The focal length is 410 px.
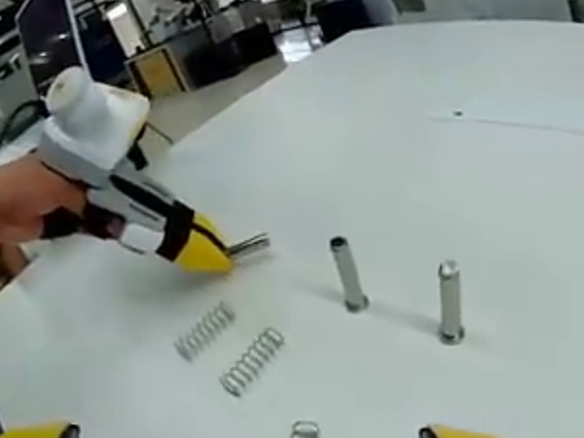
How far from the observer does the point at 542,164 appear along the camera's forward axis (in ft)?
1.132

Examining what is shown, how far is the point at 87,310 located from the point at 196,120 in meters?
3.410

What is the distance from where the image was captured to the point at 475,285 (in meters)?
0.263

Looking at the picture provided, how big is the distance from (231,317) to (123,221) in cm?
11.3

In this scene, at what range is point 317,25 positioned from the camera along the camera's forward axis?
481.0cm

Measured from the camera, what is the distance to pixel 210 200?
0.495 metres

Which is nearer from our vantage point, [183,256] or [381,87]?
[183,256]

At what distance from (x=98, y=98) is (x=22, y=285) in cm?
39.9

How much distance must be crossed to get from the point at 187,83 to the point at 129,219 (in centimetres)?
479.9

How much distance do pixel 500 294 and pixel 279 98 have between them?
23.88 inches

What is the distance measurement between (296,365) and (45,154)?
235 mm

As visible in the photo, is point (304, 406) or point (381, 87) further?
point (381, 87)

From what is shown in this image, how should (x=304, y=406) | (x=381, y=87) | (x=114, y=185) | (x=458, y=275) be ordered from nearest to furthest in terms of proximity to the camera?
1. (x=458, y=275)
2. (x=304, y=406)
3. (x=114, y=185)
4. (x=381, y=87)

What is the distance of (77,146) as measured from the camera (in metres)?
0.257

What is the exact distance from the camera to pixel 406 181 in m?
0.393

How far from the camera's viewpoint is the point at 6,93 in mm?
4356

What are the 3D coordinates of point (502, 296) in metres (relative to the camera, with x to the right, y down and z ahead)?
(0.144, 0.049, 0.246)

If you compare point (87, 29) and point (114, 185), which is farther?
point (87, 29)

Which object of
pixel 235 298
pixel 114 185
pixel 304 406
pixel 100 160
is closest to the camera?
pixel 304 406

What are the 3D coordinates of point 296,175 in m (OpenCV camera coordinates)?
(0.006, -0.050, 0.473)

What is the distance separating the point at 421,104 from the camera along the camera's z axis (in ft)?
1.760

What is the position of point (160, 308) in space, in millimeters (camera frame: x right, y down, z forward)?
(-119, 81, 350)

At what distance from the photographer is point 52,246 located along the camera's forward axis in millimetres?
565
